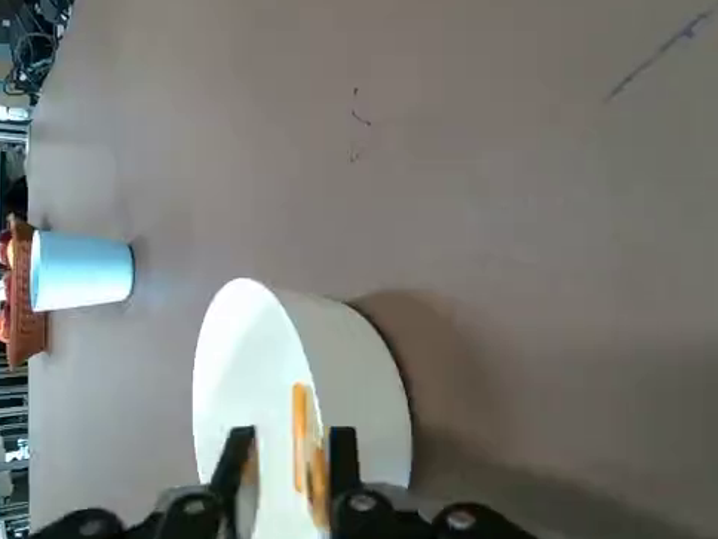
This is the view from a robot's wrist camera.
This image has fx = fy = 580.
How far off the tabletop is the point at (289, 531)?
1.3 inches
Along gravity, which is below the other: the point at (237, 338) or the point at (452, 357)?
The point at (452, 357)
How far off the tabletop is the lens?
5.5 inches
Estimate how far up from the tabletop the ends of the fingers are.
2.5 inches
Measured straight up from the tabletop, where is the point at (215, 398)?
1.7 inches
